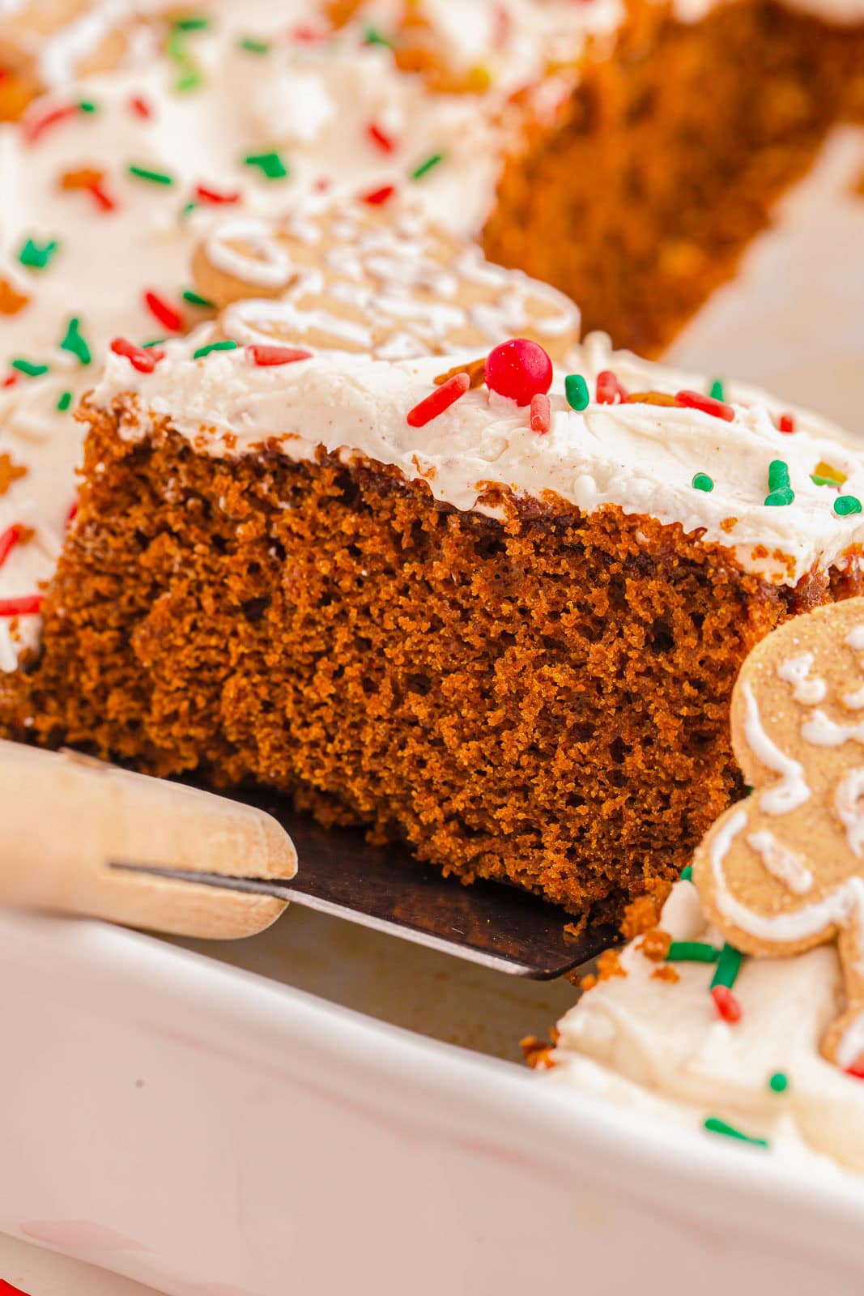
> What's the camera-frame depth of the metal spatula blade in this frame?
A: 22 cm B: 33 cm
A
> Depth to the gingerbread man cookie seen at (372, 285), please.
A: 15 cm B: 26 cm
B
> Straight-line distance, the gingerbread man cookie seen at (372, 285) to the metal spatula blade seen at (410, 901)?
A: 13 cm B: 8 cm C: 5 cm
B
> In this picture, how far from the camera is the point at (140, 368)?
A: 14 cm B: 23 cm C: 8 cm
B
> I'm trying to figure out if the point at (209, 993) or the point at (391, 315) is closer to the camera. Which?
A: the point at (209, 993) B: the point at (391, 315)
A
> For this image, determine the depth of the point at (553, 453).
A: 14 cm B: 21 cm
B
